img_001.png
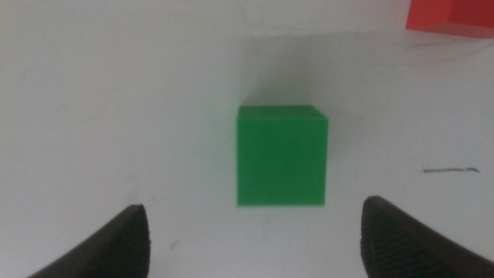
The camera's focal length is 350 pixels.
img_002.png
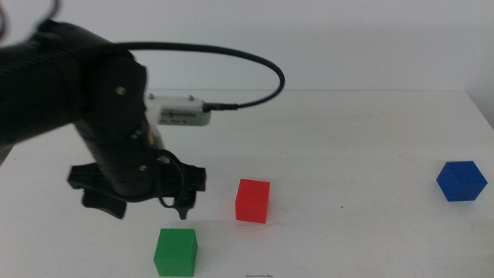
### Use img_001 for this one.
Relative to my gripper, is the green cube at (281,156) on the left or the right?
Right

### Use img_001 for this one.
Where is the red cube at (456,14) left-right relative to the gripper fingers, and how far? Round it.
Right by 10 cm

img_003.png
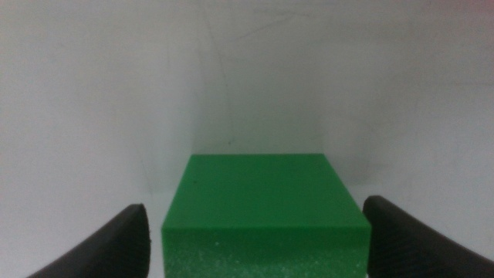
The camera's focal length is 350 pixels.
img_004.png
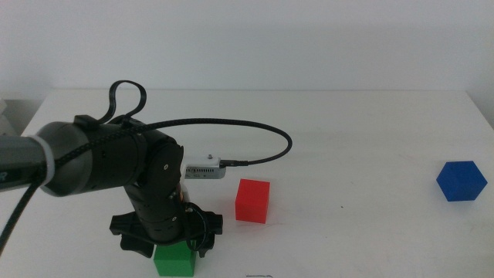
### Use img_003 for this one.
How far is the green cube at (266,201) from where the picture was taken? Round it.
10 cm

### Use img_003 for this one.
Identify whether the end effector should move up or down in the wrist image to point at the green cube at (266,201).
Up

